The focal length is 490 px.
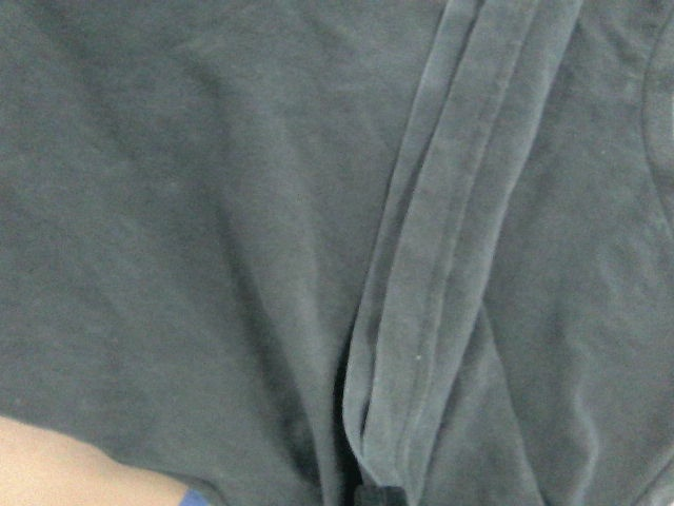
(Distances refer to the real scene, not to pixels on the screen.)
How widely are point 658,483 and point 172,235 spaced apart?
22.0cm

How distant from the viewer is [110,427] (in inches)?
6.96

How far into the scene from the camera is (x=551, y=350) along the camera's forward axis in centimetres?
20.0

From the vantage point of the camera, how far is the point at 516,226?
0.20m

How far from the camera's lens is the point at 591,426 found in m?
0.20

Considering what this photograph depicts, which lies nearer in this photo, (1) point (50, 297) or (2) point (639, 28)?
(1) point (50, 297)

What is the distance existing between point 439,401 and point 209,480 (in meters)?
0.09

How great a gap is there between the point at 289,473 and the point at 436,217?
0.11 meters

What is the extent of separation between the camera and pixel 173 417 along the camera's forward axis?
0.18 meters

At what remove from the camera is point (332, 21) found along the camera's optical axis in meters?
0.21

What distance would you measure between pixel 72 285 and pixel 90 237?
0.062 ft

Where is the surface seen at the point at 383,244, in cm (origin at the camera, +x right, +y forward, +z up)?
(1.8, 19.7, 0.3)

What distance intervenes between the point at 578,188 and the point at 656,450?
113mm

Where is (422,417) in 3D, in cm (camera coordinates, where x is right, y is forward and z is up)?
(3.2, 18.4, -6.3)

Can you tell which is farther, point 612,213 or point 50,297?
point 612,213

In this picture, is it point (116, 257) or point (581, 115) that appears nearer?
point (116, 257)

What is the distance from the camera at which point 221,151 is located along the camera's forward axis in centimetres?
19.6

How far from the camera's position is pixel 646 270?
0.21 metres

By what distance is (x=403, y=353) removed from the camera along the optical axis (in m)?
0.19

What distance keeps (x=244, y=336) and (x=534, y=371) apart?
0.12m

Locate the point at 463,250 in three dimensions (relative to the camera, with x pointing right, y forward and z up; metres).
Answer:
(0.051, 0.198, 0.000)
